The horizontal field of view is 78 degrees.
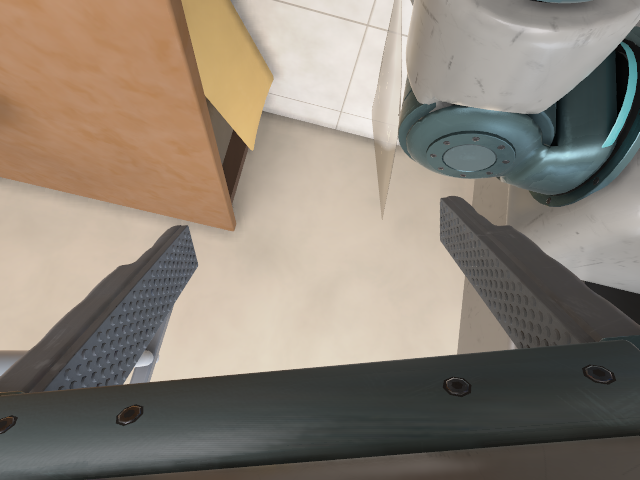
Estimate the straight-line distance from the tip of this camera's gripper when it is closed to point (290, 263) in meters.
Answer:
1.016

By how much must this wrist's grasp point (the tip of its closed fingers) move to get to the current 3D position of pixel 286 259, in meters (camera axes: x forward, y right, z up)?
(1.011, -0.100, -0.063)

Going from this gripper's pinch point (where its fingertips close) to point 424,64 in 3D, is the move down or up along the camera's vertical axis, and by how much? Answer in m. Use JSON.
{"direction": "up", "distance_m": 0.104}

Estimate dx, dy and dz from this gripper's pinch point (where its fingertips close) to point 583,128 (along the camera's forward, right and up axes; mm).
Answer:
(66, 184, 73)

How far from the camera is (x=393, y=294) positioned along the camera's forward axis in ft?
4.043

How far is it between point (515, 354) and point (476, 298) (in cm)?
44.4

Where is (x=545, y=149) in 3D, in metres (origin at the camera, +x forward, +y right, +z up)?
(0.279, 0.158, 0.063)

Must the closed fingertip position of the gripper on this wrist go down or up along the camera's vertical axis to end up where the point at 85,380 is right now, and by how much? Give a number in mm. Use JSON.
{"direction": "down", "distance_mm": 44}

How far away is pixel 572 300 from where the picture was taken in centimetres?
10.6

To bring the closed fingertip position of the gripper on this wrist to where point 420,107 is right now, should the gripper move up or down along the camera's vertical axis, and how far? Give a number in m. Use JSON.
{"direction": "up", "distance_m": 0.087}

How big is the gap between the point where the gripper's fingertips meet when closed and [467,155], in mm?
149

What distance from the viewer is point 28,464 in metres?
0.064

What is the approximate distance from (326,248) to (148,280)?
1.091 m

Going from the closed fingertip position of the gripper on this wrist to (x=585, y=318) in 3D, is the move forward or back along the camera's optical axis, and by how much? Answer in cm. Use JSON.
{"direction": "back", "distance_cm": 11.0}

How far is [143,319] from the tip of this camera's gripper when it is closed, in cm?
9.3

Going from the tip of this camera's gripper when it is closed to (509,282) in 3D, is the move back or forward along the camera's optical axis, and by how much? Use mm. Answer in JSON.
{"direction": "back", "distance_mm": 80}

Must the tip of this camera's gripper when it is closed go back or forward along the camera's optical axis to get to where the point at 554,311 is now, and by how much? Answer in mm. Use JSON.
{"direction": "back", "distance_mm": 104}

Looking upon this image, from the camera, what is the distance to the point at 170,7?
0.413m

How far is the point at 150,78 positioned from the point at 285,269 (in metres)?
0.752

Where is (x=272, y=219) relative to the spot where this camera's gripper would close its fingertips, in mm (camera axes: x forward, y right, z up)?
(1039, -146, 60)
